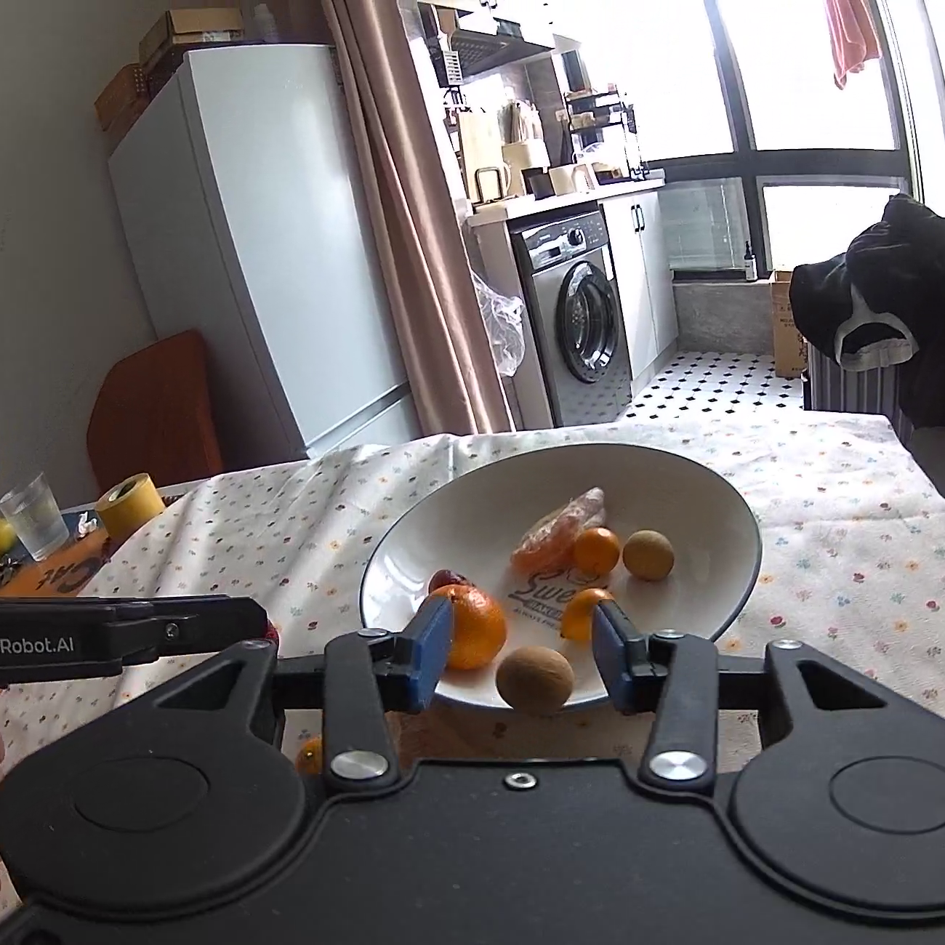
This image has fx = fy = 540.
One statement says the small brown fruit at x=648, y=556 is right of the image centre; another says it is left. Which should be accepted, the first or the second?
the first
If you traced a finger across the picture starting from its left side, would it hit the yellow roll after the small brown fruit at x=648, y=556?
no
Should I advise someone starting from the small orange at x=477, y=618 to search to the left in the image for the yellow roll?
yes
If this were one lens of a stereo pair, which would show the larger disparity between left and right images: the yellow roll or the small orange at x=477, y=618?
the small orange
